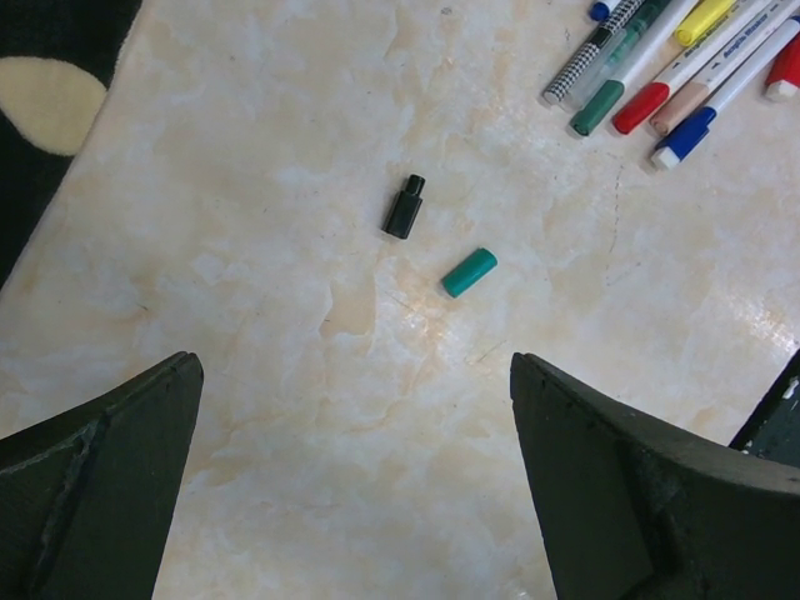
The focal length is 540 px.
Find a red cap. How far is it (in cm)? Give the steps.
Position in the image: (651, 96)
Opposite edges: (616, 129), (665, 84)
Span in the image = √((665 - 616)² + (129 - 84)²) = 67 px
True span ≈ 3.4 cm
Distance from the camera = focal length · true span / span in the image = 540 · 3.4 / 67 = 27.4 cm
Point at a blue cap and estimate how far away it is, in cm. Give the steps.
Position in the image: (681, 140)
Opposite edges: (671, 150), (713, 109)
Span in the image = √((713 - 671)² + (150 - 109)²) = 59 px
True span ≈ 3.4 cm
Distance from the camera = focal length · true span / span in the image = 540 · 3.4 / 59 = 31.1 cm
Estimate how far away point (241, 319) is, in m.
0.292
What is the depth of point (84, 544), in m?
0.086
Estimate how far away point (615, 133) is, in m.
0.301
